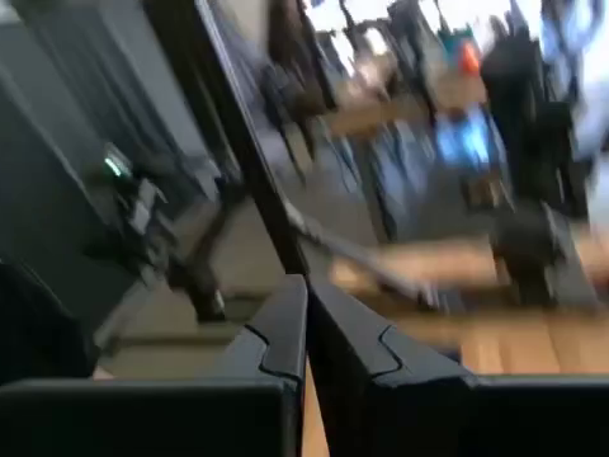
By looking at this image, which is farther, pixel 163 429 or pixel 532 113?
pixel 532 113

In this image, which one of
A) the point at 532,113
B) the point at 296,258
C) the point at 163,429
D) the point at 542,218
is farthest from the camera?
the point at 296,258

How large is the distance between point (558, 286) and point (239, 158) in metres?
0.528

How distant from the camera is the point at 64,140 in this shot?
240.3 cm

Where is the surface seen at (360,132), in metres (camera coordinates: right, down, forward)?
(0.223, -0.385, 1.676)

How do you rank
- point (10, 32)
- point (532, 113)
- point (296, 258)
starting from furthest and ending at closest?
point (10, 32)
point (296, 258)
point (532, 113)

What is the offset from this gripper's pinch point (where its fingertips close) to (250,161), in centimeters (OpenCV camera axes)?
(-8.4, -11.7, 50.4)

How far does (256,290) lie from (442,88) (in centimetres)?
114.9

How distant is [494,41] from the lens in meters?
0.486

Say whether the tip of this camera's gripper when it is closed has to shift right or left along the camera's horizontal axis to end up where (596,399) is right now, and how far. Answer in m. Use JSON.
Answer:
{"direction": "right", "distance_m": 0.023}

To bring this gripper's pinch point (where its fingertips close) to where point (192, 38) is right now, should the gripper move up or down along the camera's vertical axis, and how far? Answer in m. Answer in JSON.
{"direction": "up", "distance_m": 0.261}

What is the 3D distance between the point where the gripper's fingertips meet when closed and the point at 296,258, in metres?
0.606

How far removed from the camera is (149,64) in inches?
116.53

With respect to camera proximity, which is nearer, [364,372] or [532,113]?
[364,372]

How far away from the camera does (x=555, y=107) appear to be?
1.488 ft

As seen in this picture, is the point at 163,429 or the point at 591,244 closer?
the point at 163,429

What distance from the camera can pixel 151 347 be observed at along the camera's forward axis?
2216 millimetres

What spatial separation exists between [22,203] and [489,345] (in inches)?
95.31

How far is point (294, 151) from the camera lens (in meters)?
1.908

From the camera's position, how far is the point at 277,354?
0.064m

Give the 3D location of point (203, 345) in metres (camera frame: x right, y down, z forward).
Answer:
(-0.521, 0.603, 2.096)

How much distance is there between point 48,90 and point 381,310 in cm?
250.2

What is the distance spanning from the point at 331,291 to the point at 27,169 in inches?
104.65

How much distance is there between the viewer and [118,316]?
8.182 feet

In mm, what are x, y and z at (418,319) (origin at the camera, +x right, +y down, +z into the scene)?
(193, 155, 726)

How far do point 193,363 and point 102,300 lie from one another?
91.3cm

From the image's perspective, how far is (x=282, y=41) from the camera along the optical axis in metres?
1.852
